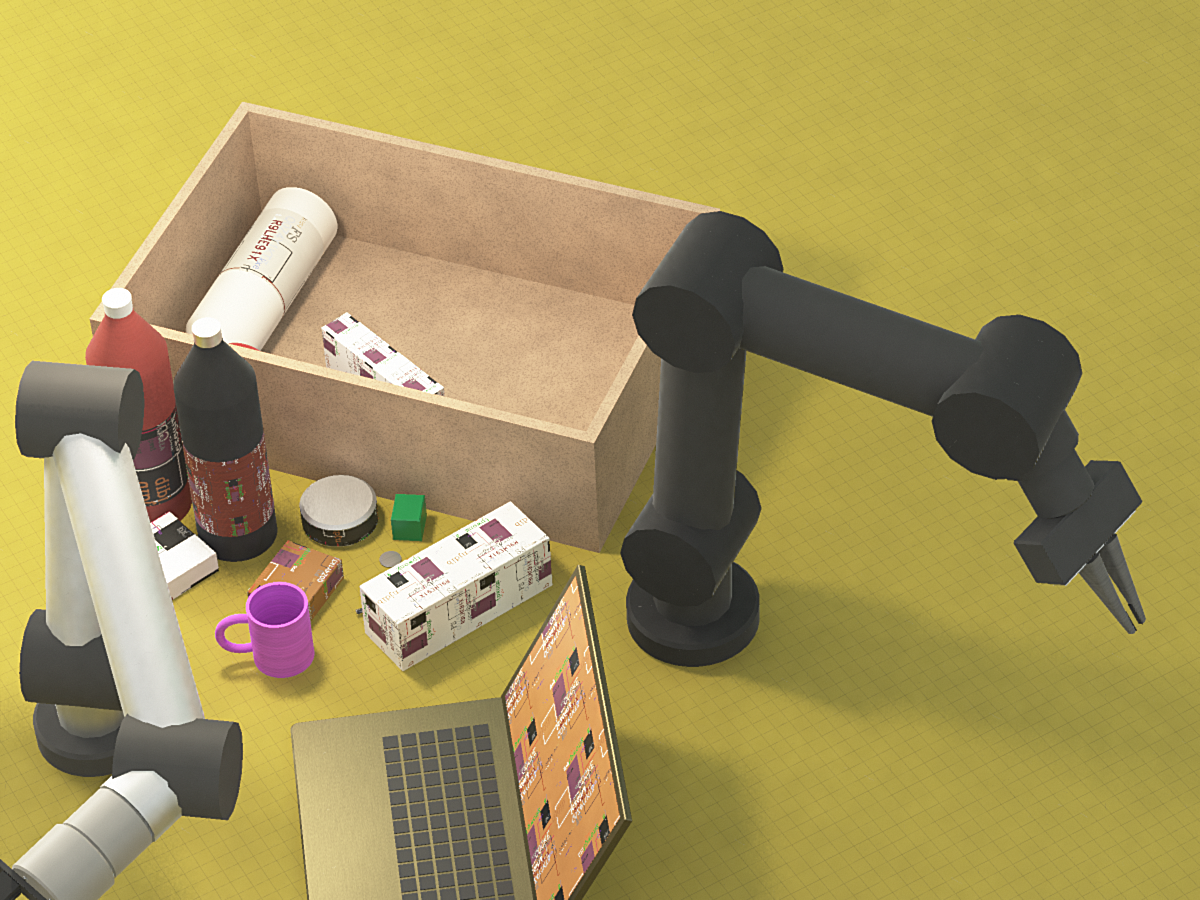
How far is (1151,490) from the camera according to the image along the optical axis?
3.90 m

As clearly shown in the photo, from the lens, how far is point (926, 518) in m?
3.88

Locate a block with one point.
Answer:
(408, 517)

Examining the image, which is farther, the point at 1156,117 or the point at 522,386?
the point at 1156,117

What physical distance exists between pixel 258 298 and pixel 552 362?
0.35 meters

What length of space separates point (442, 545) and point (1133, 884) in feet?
2.68

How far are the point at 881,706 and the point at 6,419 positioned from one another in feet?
3.55

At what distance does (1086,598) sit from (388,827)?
799mm

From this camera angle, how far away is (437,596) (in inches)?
146.34

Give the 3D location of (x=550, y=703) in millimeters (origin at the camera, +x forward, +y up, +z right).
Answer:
(3568, -257, -50)

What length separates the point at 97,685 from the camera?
11.718 ft

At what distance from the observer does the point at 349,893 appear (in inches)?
138.63

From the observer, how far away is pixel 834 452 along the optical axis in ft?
12.98

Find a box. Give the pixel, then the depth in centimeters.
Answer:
[456, 585], 372.7 centimeters

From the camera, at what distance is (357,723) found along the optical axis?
12.073 ft

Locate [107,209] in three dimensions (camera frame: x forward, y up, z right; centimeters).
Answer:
(429.6, 29.4, -60.1)

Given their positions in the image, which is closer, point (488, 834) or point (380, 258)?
point (488, 834)

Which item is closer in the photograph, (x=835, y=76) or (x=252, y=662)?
(x=252, y=662)

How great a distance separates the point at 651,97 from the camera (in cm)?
441.3
